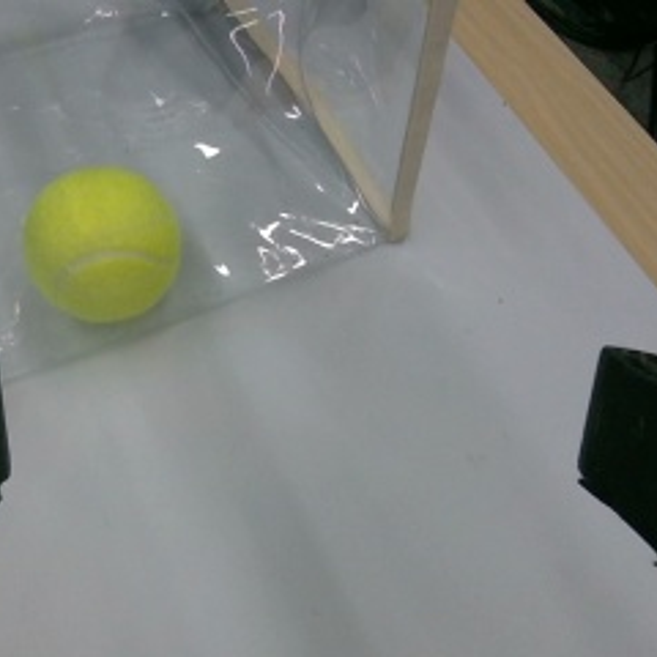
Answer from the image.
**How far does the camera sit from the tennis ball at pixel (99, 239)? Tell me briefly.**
The tennis ball at pixel (99, 239) sits 0.228 m from the camera.

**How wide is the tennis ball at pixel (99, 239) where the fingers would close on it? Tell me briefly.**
The width across the tennis ball at pixel (99, 239) works out to 0.061 m.

